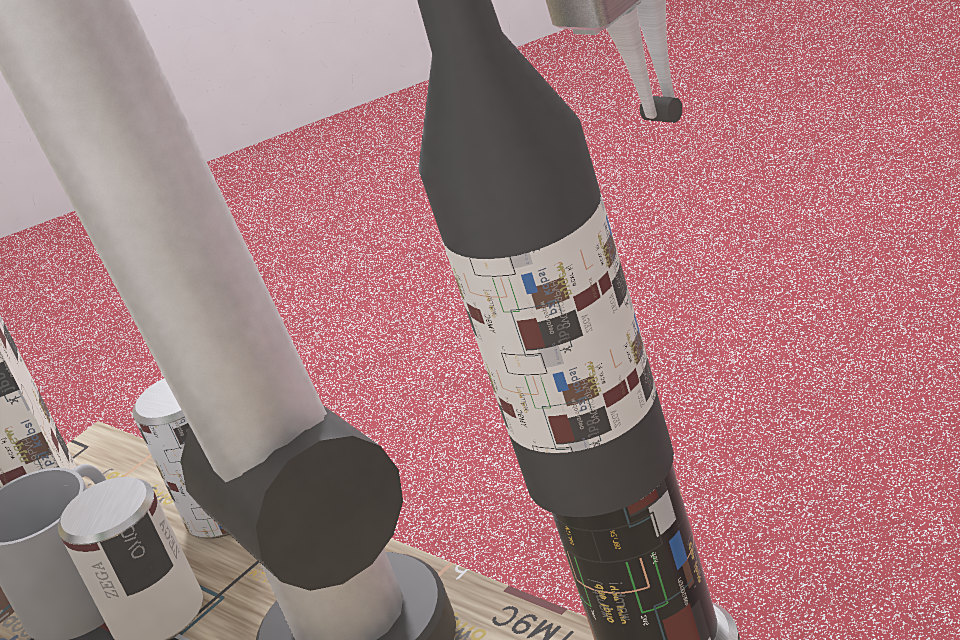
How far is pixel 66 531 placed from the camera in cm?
126.4

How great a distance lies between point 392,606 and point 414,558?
6.2cm

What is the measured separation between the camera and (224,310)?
3.421ft

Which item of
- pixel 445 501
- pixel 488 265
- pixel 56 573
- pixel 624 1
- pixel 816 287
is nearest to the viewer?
pixel 488 265

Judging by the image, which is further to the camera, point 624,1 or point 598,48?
point 598,48

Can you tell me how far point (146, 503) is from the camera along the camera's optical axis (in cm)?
126.9

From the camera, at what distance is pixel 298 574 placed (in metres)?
1.110

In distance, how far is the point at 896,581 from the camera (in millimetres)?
2328

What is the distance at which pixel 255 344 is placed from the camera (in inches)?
41.87

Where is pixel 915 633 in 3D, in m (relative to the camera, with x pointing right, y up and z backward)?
(0.556, -0.400, -2.239)

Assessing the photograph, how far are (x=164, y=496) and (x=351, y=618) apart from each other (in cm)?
35.7

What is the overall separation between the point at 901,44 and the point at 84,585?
271.6cm

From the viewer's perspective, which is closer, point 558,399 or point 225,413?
point 558,399

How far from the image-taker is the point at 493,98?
75.1 cm

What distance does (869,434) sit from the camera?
260.3 cm

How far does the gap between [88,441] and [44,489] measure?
0.686 feet

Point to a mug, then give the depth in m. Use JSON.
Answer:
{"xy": [44, 555], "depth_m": 1.302}

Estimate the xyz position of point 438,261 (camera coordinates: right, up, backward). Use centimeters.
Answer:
(-8.1, 11.4, -343.0)

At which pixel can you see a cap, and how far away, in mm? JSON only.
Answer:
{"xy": [665, 109], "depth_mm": 1219}
